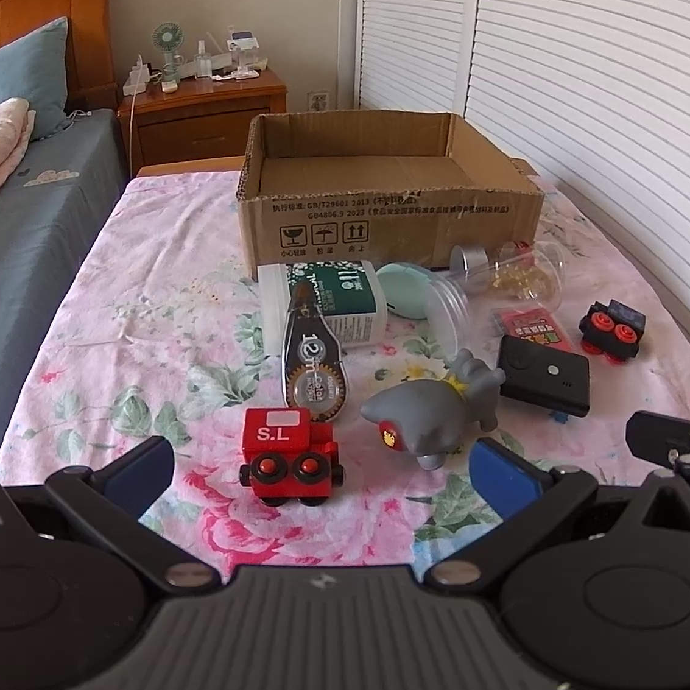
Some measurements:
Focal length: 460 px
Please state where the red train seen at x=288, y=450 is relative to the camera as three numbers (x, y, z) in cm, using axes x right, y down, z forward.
[-1.7, 6.0, 22.5]

